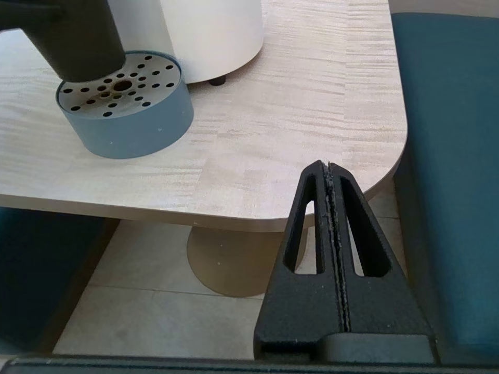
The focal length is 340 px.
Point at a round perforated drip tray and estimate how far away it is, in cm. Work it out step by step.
Location: (118, 95)
Edges: (69, 112), (175, 64)
Size in pixels = √((175 − 69)² + (112 − 64)²) = 116 px
Physical size ≈ 11.2 cm
Depth = focal length × physical size ÷ size in pixels = 340 × 11.2 ÷ 116 = 32.8 cm
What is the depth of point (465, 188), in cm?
63.6
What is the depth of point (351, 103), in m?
0.371
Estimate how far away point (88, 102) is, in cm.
30.3
